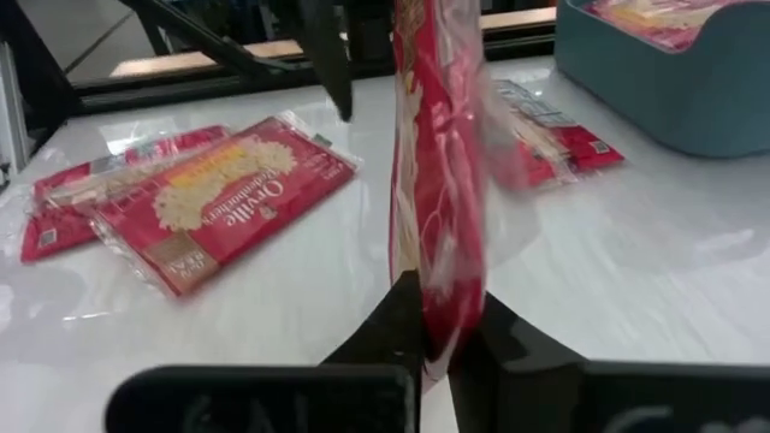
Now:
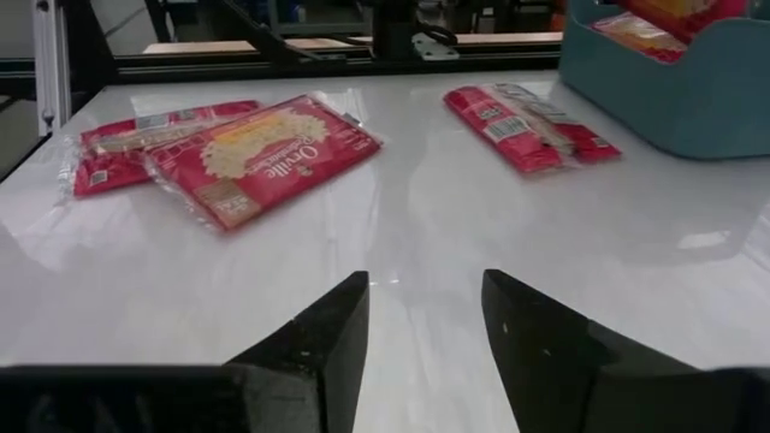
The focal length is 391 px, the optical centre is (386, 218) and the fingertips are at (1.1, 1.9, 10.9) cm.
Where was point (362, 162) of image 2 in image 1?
[334, 193]
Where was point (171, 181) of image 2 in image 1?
[120, 240]
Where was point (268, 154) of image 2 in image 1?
[229, 196]
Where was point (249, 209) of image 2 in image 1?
[205, 268]
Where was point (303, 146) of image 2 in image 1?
[267, 181]
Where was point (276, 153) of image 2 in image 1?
[237, 193]
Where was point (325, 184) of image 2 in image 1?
[292, 224]
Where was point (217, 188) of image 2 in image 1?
[170, 244]
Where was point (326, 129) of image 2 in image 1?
[294, 157]
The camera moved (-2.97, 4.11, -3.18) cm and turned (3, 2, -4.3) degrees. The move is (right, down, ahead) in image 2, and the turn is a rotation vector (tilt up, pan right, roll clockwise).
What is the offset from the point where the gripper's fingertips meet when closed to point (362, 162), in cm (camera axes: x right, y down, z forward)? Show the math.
Match in image 1: (334, 193)
Lens distortion: small
Without the rotation = (334, 193) rotated by (-3, -2, 4.3) degrees = (321, 209)
Parallax in y = 209 − 162 = 47 px
Pixels from centre = 209 − 218 = -9 px
Depth = (focal length × move down − pixels from centre × move ahead) / parallax = (391 × 4.11 − (-9) × (-3.18)) / 47 = (1607.01 − 28.62) / 47 = 1578.39 / 47 = 33.6 cm
Right of the camera = (x − centre x) × depth / focal length = (362 − 386) × 33.6 / 391 = -2.1 cm
Down from the camera = (y − centre y) × depth / focal length = (162 − 218) × 33.6 / 391 = -4.8 cm
From the fingertips = (right, down, depth) − fingertips = (-2.1, -4.8, 33.6) − (1.1, 1.9, 10.9) = (-3.2, -6.7, 22.7) cm
Would the fingertips close on that exact spot? no
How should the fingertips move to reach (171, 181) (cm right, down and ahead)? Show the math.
Match in image 1: (120, 240)
Lens distortion: small
Without the rotation = (120, 240) rotated by (-3, -2, 4.3) degrees = (97, 240)
Parallax in x = 97 − 171 = -74 px
Pixels from centre = 97 − 386 = -289 px
Depth = (focal length × move right − pixels from centre × move ahead) / parallax = (391 × (-2.97) − (-289) × (-3.18)) / (-74) = (-1161.27 − 919.02) / (-74) = -2080.29 / (-74) = 28.1 cm
Right of the camera ≈ -15.6 cm
Down from the camera ≈ -2.7 cm
From the fingertips = (right, down, depth) − fingertips = (-15.6, -2.7, 28.1) − (1.1, 1.9, 10.9) = (-16.7, -4.6, 17.2) cm
Would the fingertips close on that exact spot? no
